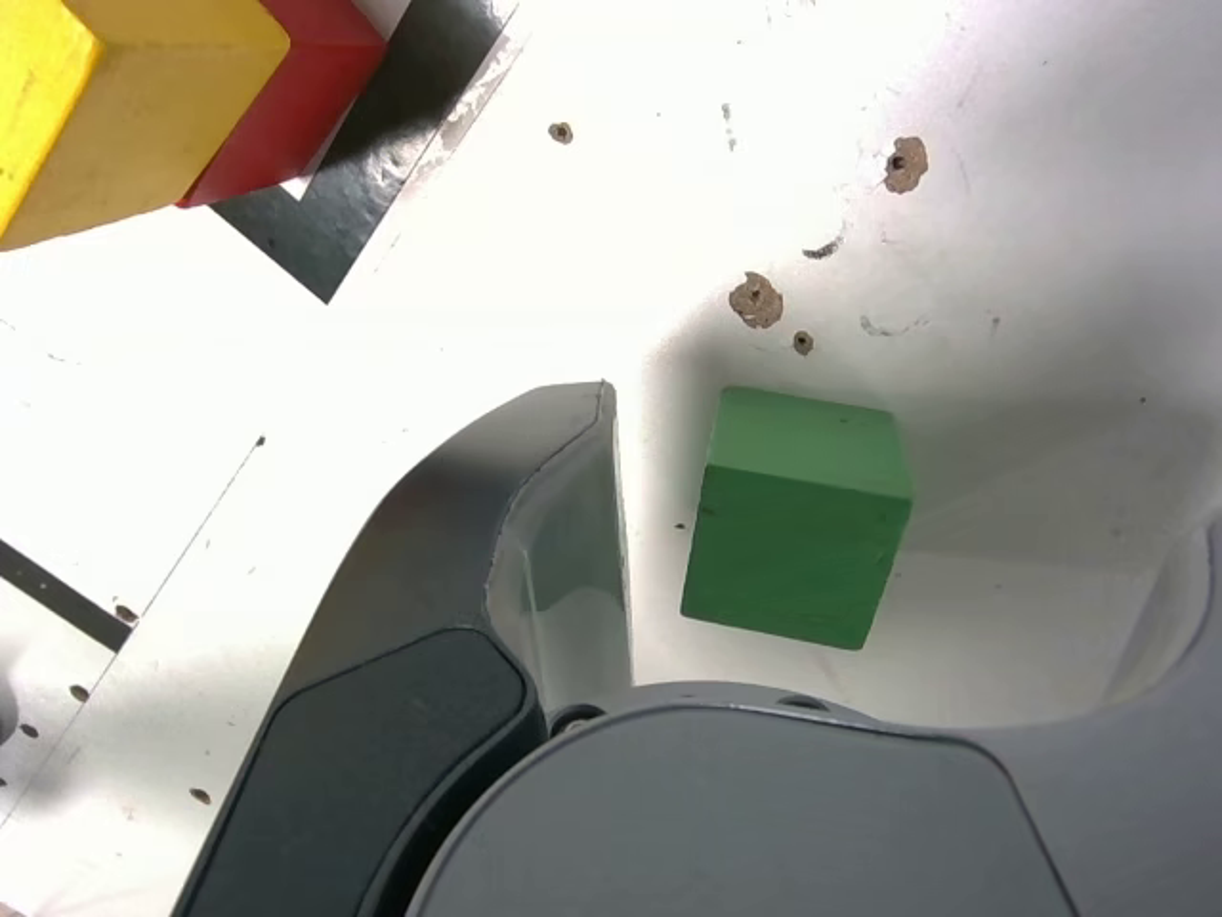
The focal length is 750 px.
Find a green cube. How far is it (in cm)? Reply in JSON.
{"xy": [799, 516], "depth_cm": 14.7}
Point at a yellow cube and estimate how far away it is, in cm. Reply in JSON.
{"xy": [107, 92], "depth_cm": 9.6}
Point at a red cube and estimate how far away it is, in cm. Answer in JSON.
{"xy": [293, 85], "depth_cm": 13.5}
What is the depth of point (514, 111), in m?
0.159
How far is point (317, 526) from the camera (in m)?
0.230
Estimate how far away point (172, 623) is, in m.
0.269
